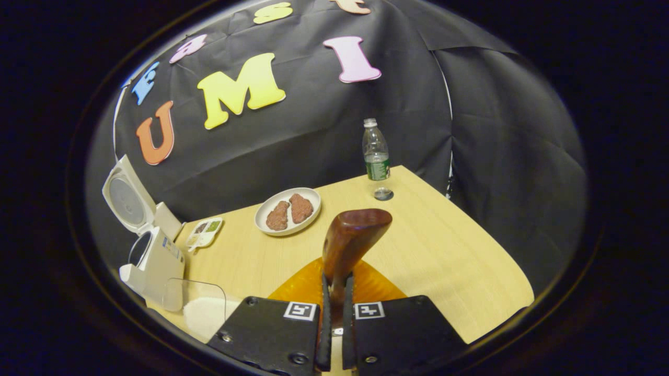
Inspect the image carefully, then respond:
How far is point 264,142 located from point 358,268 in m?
0.620

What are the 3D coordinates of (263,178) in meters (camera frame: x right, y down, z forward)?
(-0.296, -0.059, 0.640)

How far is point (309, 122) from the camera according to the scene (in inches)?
22.92

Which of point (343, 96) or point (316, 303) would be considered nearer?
point (316, 303)

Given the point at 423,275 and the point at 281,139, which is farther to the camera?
the point at 281,139

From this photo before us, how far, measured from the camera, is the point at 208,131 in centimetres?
50.4

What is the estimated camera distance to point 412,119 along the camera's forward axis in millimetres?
635

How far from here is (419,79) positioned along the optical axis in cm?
54.0

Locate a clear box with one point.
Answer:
[201, 305]

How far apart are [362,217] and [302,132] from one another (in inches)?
23.44

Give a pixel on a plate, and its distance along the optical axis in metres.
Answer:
(313, 195), 0.503 metres

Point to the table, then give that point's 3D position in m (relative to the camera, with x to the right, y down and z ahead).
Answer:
[444,250], at (0.201, 0.125, 0.245)

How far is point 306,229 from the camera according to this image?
40.2cm

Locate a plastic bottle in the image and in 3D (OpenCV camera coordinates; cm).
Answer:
(376, 157), at (9.7, -9.2, 38.7)

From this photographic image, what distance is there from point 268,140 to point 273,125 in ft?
0.226

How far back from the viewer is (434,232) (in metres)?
0.292

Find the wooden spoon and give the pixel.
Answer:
(347, 245)

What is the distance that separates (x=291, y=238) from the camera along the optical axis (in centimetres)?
38.0

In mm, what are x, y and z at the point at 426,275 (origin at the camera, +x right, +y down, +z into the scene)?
(150, 159, 214)

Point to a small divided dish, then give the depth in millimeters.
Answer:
(205,232), 441 millimeters

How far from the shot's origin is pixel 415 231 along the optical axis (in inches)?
12.28

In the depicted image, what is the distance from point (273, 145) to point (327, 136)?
8.48 inches
